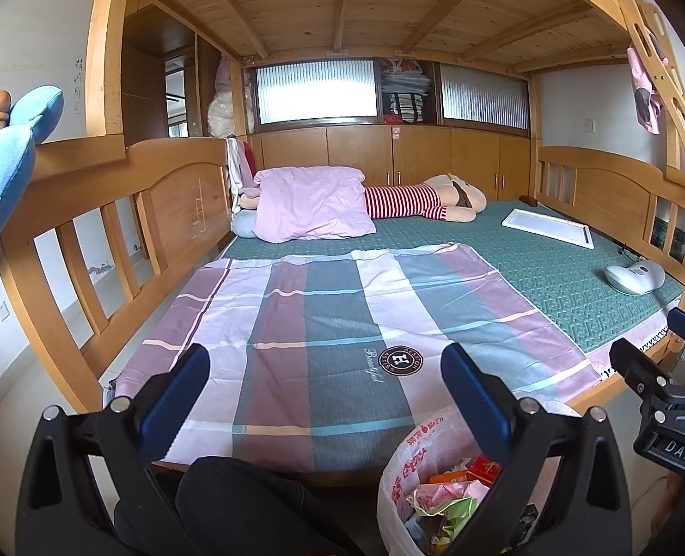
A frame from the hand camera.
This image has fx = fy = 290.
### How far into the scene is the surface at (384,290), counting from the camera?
I'd estimate 73.6 cm.

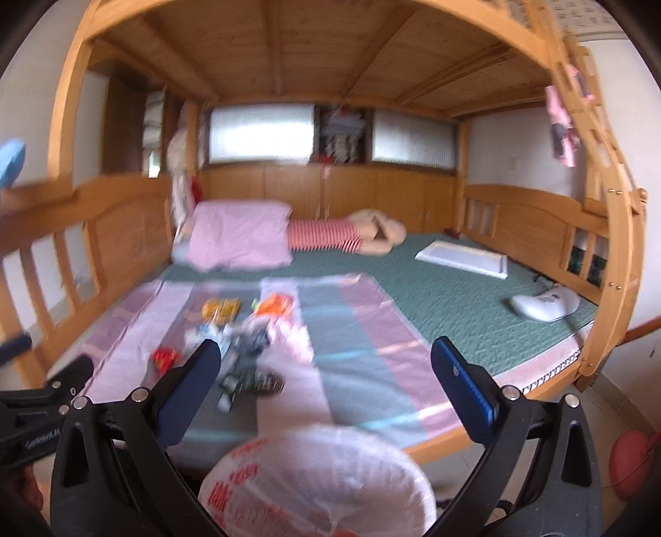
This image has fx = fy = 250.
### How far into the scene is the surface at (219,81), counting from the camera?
I'd estimate 101.9 cm.

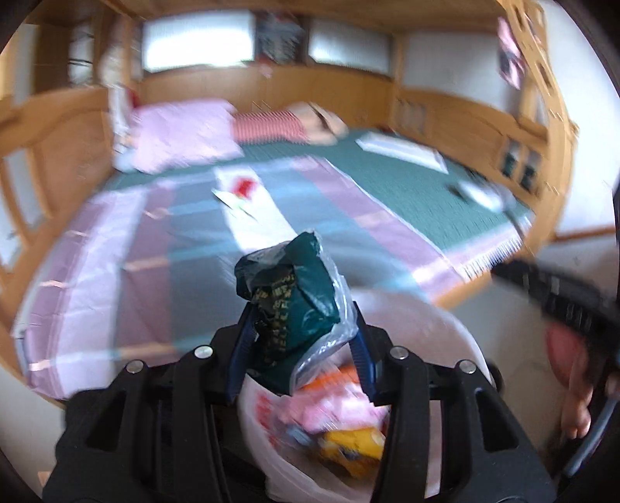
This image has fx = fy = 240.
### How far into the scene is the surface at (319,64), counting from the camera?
I'd estimate 132.3 cm.

